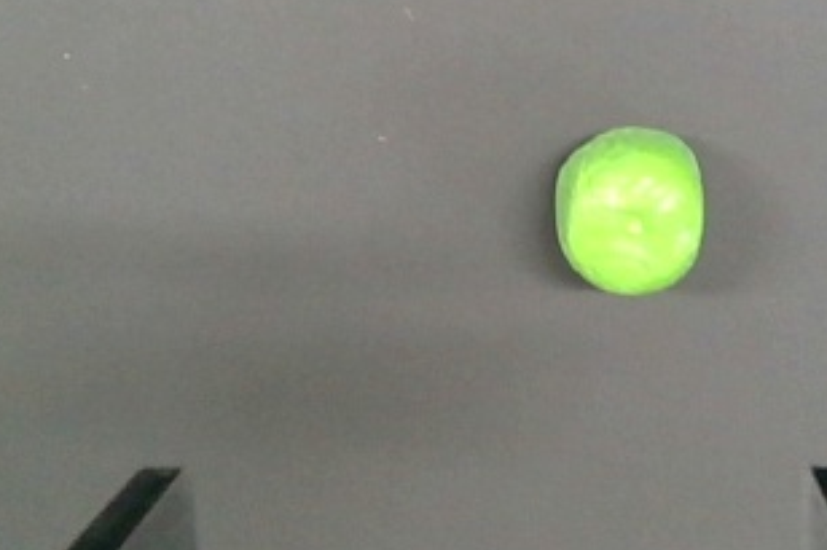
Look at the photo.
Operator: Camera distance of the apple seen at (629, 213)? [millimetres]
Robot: 446mm.
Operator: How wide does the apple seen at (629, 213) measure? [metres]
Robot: Around 0.067m, I'd say.
